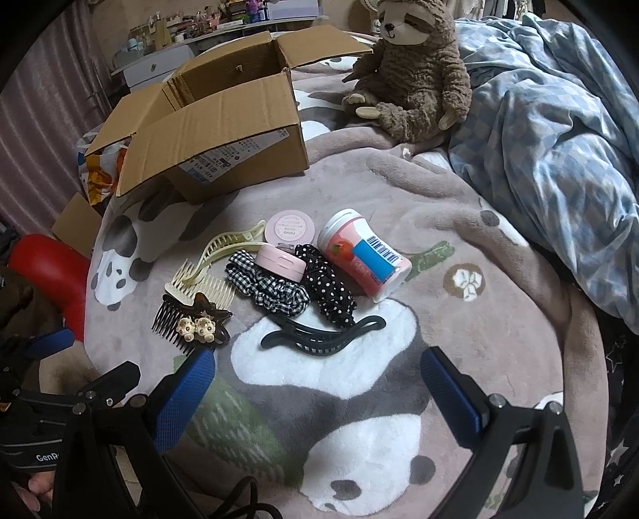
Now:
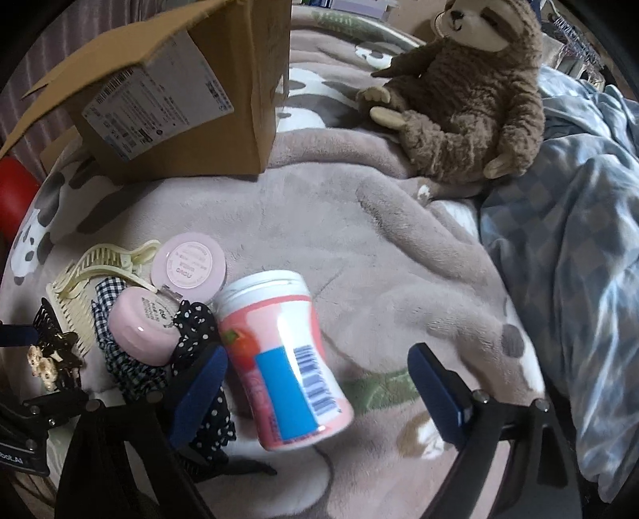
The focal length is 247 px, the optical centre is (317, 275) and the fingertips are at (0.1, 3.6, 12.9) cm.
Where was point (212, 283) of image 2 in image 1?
[309, 233]
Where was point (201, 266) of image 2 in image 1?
[299, 226]
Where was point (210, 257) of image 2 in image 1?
[301, 220]
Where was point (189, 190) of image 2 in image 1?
[264, 190]
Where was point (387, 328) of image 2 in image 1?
[412, 232]
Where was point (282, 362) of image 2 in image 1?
[365, 246]
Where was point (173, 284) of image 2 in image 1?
[285, 240]
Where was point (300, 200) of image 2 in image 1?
[336, 178]
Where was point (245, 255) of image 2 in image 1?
[318, 215]
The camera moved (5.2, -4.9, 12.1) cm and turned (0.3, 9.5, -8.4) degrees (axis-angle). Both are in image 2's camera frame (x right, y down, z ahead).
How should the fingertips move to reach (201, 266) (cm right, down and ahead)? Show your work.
Same point in image 1: (299, 226)
Lens distortion: too large to triangulate
Estimated depth ≈ 15.6 cm
Right of the camera ≈ -7.9 cm
Down from the camera ≈ -0.7 cm
Offset = (right, down, depth) - fingertips = (-7.9, -0.7, 15.6) - (0.1, 3.6, 12.9) = (-8.0, -4.3, 2.7) cm
Between the fingers? no
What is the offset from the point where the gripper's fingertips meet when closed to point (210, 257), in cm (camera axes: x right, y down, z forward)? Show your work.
Same point in image 1: (301, 220)
Lens distortion: too large to triangulate
Estimated depth ≈ 15.8 cm
Right of the camera ≈ -7.3 cm
Down from the camera ≈ -1.3 cm
Offset = (right, down, depth) - fingertips = (-7.3, -1.3, 15.8) - (0.1, 3.6, 12.9) = (-7.4, -4.9, 2.9) cm
Between the fingers? no
